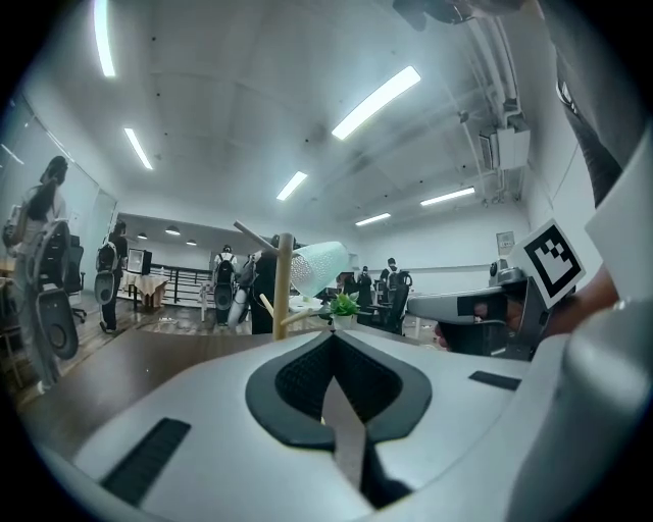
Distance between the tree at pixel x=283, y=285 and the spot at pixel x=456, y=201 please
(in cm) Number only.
501.7

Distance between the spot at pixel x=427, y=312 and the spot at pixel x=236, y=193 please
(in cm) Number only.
473.8

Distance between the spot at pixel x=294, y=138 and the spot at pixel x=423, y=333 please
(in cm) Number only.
460.2

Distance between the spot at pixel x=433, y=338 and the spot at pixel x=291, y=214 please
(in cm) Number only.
482.4

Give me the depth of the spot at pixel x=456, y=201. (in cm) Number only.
335.3

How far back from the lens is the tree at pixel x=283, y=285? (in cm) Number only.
20.3

